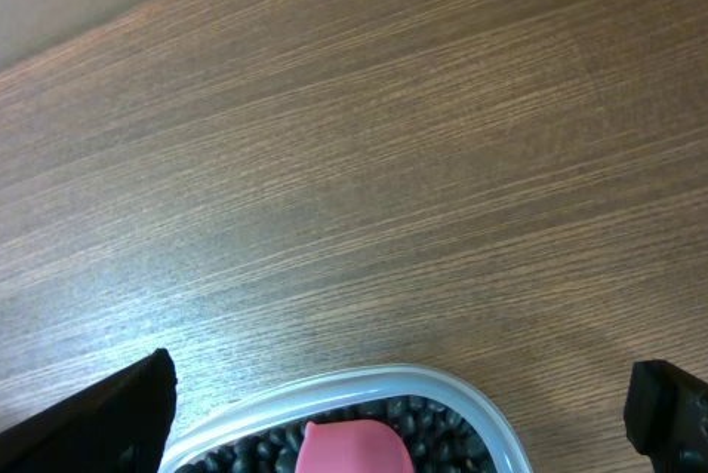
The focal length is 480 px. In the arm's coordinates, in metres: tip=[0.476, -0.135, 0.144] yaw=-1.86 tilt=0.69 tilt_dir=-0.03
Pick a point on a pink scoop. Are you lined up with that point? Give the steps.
Pink scoop: at (351, 445)
Spot straight below the gripper: (473, 344)
Offset right in the image: about -0.043 m
Offset up in the image: about -0.036 m
Image right, in the arm's axes = (cos(yaw), sin(yaw)) = (cos(-1.86), sin(-1.86)) = (-0.285, -0.958)
Image up, in the arm's axes = (-sin(yaw), cos(yaw)) = (0.958, -0.285)
Move = offset right * image right + offset up * image up = -0.043 * (-0.285, -0.958) + (-0.036) * (0.958, -0.285) = (-0.022, 0.051) m
Goal = tip + move = (0.476, -0.135) + (-0.022, 0.051) = (0.454, -0.084) m
Length of the move = sqrt((-0.022)^2 + 0.051^2) = 0.056 m
Lined up (within 0.02 m)? 0.056 >= 0.02, so no
